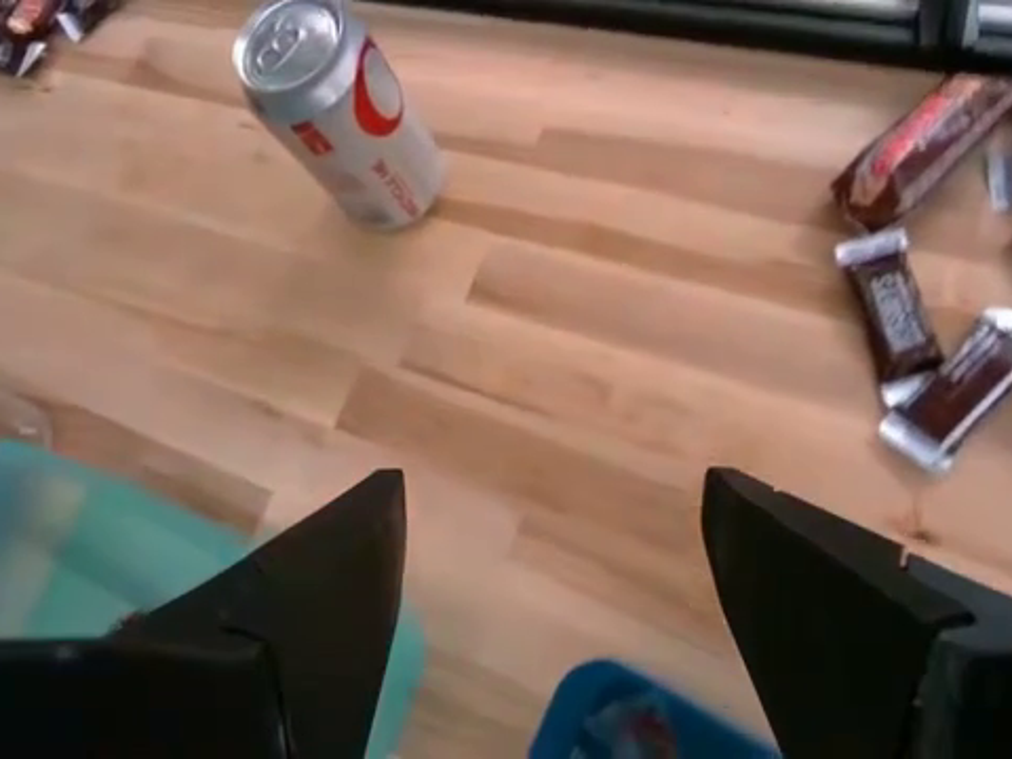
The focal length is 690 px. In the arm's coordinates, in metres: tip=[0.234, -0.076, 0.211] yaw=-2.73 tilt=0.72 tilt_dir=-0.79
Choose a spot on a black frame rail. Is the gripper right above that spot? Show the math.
Black frame rail: at (930, 39)
Spot straight below the gripper: (671, 557)
Gap right in the image: about 0.144 m
Gap up in the image: about 0.244 m
Image right, in the arm's axes = (cos(yaw), sin(yaw)) = (cos(-2.73), sin(-2.73)) = (-0.916, -0.400)
Image up, in the arm's axes = (-sin(yaw), cos(yaw)) = (0.400, -0.916)
Move = gap right * image right + gap up * image up = 0.144 * (-0.916, -0.400) + 0.244 * (0.400, -0.916) = (-0.034, -0.281) m
Target = tip + move = (0.234, -0.076) + (-0.034, -0.281) = (0.200, -0.357) m
Distance to move = sqrt((-0.034)^2 + (-0.281)^2) = 0.283 m
Lined up (within 0.02 m)? 0.283 >= 0.02, so no
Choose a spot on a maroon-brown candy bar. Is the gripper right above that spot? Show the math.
Maroon-brown candy bar: at (892, 176)
Spot straight below the gripper: (671, 557)
Gap right in the image: about 0.114 m
Gap up in the image: about 0.167 m
Image right, in the arm's axes = (cos(yaw), sin(yaw)) = (cos(-2.73), sin(-2.73)) = (-0.916, -0.400)
Image up, in the arm's axes = (-sin(yaw), cos(yaw)) = (0.400, -0.916)
Move = gap right * image right + gap up * image up = 0.114 * (-0.916, -0.400) + 0.167 * (0.400, -0.916) = (-0.038, -0.199) m
Target = tip + move = (0.234, -0.076) + (-0.038, -0.199) = (0.196, -0.275) m
Distance to move = sqrt((-0.038)^2 + (-0.199)^2) = 0.203 m
Lined up (within 0.02 m)? 0.203 >= 0.02, so no
